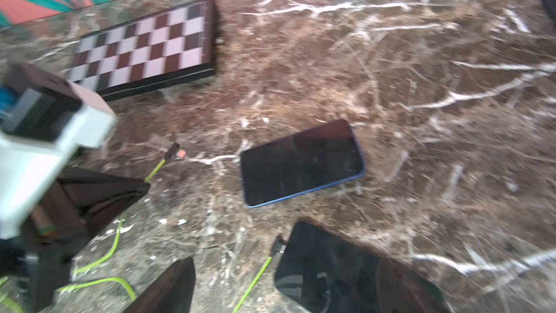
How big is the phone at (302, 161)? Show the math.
Physical size ≈ 14.4 cm
Edge pixels: (243, 180), (358, 145)
Size in the image = √((358 − 243)² + (180 − 145)²) = 120 px
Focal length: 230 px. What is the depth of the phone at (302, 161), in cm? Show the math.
Distance from the camera = focal length × physical size / size in the image = 230 × 14.4 / 120 = 27.6 cm
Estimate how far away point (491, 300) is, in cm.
20.0
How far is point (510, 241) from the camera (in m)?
0.213
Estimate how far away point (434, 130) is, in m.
0.264
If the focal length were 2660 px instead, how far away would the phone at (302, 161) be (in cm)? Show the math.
Distance from the camera = focal length × physical size / size in the image = 2660 × 14.4 / 120 = 319.2 cm
